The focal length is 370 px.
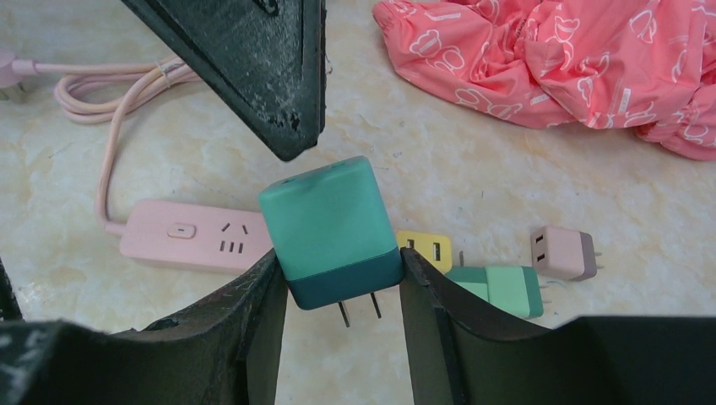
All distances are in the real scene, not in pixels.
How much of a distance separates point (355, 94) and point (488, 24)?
15.5cm

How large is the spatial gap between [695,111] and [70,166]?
58.3cm

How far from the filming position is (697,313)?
0.345 meters

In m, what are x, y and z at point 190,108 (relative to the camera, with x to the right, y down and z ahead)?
(-0.154, -0.088, 0.333)

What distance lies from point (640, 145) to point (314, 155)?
387mm

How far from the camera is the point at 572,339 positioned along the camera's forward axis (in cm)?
3.9

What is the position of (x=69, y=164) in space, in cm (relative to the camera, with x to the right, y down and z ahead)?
(-23.2, -3.2, 29.0)

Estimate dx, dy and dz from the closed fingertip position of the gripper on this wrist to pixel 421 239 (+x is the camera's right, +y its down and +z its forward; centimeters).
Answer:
(4.6, 0.2, 9.2)

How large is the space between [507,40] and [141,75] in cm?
36.6

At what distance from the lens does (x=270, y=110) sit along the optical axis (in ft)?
0.299

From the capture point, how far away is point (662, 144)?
16.29 inches

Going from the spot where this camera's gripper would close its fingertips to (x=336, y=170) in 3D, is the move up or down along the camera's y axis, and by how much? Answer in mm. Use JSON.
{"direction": "up", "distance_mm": 32}

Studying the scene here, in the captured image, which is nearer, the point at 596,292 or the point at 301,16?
the point at 301,16

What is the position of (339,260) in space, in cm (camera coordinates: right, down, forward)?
(-0.6, 1.8, 12.2)

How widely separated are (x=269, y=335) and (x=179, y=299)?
19.4cm

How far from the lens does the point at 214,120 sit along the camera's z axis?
33.2 centimetres

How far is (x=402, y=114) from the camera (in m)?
0.378

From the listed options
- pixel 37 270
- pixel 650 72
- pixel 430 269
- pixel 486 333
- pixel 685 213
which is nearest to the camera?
pixel 486 333

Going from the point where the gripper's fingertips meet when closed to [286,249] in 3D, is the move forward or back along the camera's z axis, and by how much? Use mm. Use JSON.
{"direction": "back", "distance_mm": 28}

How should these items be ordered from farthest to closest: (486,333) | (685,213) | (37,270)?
(685,213), (37,270), (486,333)

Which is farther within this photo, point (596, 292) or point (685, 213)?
point (685, 213)

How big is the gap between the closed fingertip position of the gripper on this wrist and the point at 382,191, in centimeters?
19.0

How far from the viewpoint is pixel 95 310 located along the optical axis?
9.88 inches

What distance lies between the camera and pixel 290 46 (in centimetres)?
8.7

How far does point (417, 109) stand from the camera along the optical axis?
0.384m

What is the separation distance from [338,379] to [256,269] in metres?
0.181

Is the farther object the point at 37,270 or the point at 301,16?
the point at 37,270
